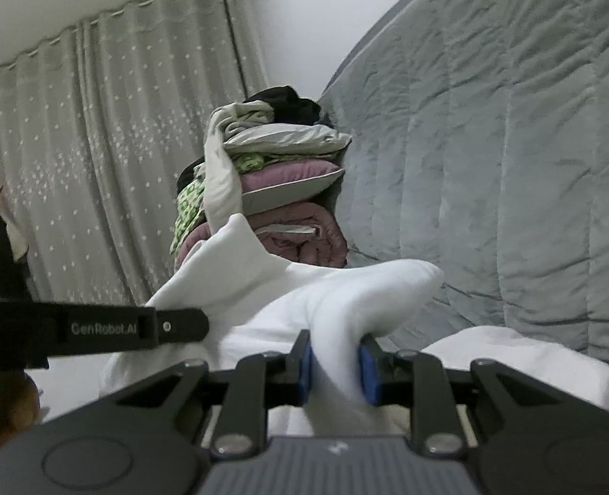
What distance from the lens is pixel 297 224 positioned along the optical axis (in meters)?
1.064

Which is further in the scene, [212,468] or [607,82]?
[607,82]

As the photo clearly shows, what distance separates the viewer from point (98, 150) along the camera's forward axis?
232.0cm

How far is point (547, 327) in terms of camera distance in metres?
0.308

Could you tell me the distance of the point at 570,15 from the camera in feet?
0.762

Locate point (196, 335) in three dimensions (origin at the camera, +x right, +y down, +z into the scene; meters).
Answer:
(-0.055, 0.044, 0.170)

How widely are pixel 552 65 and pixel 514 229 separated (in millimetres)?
199

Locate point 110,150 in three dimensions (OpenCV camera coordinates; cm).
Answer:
(-150.2, -73.9, 236.9)

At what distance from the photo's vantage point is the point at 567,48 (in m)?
0.253

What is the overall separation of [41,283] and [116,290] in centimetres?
76.6

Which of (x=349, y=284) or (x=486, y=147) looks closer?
(x=349, y=284)

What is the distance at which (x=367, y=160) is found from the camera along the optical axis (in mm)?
857

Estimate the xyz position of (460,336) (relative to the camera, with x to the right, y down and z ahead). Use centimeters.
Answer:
(15.2, 8.7, 31.6)

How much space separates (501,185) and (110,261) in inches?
108.16

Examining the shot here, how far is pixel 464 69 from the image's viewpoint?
0.447 meters

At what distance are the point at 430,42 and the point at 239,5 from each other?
102.28 inches

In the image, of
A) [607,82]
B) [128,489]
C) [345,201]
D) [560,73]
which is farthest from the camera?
[345,201]

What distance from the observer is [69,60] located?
2.163 m

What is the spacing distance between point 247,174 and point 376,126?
0.403 m

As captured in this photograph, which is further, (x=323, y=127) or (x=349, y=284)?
(x=323, y=127)

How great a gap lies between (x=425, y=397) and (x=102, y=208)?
2.861 metres

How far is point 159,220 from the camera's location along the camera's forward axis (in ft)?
8.347

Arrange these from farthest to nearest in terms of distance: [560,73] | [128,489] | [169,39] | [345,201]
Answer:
[169,39] > [345,201] > [560,73] > [128,489]
